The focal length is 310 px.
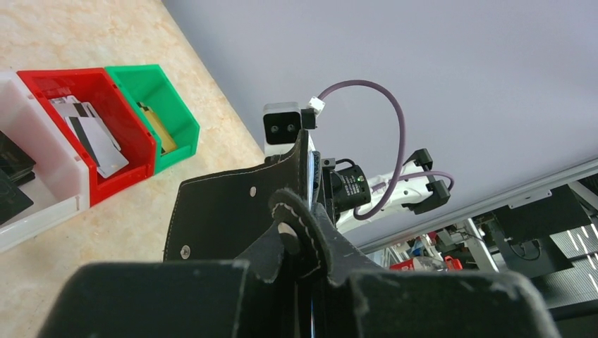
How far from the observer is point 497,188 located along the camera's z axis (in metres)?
0.837

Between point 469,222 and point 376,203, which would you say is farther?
point 469,222

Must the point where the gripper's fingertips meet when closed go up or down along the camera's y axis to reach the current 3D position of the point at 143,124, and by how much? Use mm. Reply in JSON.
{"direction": "up", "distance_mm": 91}

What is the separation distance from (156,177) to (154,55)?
1.063ft

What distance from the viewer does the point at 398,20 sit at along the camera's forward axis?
75.5 centimetres

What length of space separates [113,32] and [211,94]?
0.260 meters

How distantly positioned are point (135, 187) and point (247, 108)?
50.2 centimetres

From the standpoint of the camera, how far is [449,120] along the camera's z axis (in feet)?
2.646

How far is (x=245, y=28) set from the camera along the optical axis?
0.866 meters

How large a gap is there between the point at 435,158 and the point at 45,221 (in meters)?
0.840

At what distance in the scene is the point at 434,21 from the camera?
0.736m

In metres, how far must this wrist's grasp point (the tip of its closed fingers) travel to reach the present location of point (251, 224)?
0.045

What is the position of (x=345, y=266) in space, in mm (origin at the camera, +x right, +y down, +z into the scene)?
(10, 24, 75)

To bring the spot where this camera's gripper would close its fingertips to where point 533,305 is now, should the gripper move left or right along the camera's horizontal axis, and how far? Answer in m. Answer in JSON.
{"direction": "right", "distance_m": 0.023}

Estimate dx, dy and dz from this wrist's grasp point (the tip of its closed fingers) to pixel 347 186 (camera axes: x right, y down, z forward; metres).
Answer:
(0.057, 0.004, 0.254)

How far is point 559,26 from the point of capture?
2.205 feet

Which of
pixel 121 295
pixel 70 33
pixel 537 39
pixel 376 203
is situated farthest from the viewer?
pixel 537 39

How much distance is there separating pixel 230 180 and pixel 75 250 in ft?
1.119

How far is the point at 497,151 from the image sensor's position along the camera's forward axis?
2.632ft

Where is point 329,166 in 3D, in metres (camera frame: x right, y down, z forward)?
(0.028, -0.003, 0.338)

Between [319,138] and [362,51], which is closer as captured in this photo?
[362,51]

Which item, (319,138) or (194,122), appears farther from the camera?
(319,138)

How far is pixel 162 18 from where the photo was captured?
79.4 cm

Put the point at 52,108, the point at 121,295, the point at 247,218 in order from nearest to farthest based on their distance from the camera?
the point at 121,295 < the point at 247,218 < the point at 52,108

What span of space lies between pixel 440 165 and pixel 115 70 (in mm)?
797

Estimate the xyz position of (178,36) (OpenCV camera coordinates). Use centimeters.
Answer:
(-33.9, -36.0, 82.0)

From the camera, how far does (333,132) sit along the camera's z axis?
905mm
